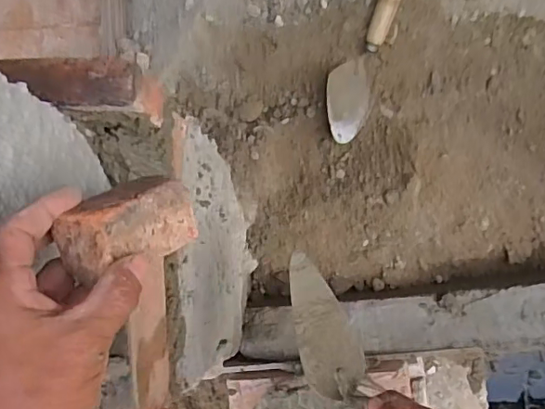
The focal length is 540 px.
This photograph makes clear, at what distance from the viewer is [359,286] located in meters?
1.066

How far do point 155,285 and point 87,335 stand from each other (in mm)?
228

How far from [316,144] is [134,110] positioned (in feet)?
1.961

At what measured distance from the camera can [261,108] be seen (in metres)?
1.048

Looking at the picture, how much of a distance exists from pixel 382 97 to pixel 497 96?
21.2cm

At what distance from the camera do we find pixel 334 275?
1075mm

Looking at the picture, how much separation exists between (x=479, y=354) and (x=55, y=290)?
924mm

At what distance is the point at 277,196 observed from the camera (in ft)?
3.331

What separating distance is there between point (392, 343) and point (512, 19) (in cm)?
61.2

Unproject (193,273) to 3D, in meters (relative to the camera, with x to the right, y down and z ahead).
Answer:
(-0.090, 0.079, 0.610)

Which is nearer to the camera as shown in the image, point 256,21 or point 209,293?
point 209,293

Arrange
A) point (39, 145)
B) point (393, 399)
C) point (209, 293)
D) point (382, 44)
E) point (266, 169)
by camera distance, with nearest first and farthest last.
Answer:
1. point (39, 145)
2. point (393, 399)
3. point (209, 293)
4. point (382, 44)
5. point (266, 169)

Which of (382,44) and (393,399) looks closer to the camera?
(393,399)

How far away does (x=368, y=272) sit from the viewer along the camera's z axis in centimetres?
105.1

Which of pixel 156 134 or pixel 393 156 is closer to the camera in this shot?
pixel 156 134

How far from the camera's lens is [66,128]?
450mm

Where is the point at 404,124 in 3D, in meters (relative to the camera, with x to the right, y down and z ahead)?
(0.231, -0.138, 0.949)

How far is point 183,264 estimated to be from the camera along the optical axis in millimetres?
578

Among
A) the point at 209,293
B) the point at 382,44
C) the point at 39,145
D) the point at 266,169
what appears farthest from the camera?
the point at 266,169

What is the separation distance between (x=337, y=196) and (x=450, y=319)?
1.001ft

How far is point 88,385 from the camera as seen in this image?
0.271 metres

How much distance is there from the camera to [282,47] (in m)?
0.982

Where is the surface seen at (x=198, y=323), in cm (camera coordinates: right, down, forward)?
(-8.9, 14.4, 64.0)
